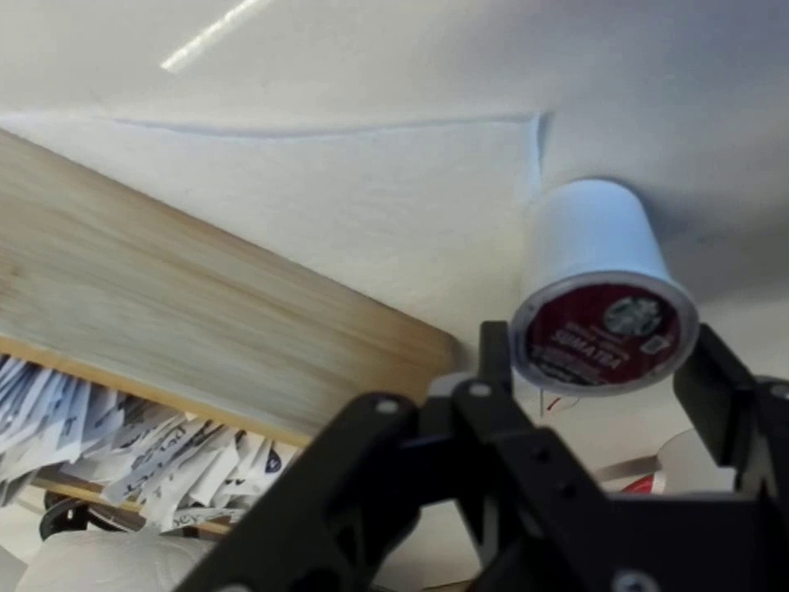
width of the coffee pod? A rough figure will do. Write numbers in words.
four centimetres
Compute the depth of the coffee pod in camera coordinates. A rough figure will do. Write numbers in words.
fourteen centimetres
